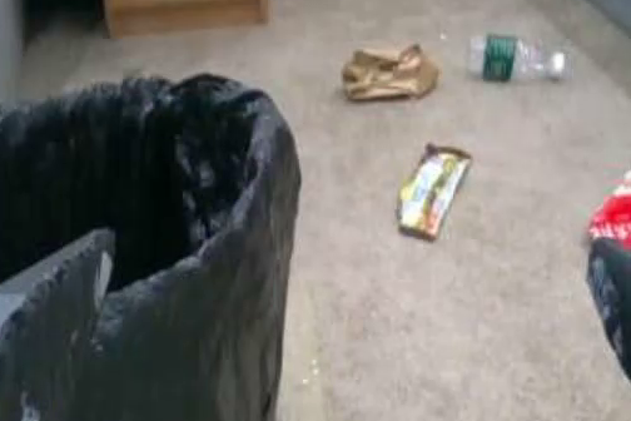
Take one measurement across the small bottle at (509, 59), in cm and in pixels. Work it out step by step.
Actual size ≈ 17.4 cm
Edges: (470, 55), (565, 66)
Size in pixels = √((565 - 470)² + (66 - 55)²) = 96 px
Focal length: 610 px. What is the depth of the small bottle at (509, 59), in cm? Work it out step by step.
Distance = focal length × actual size / size in pixels = 610 × 17.4 / 96 = 110.6 cm
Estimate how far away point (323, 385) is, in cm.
63.0
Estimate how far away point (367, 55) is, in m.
1.118
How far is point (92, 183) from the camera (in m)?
0.453
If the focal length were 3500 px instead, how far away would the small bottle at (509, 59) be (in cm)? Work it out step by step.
Distance = focal length × actual size / size in pixels = 3500 × 17.4 / 96 = 634.4 cm
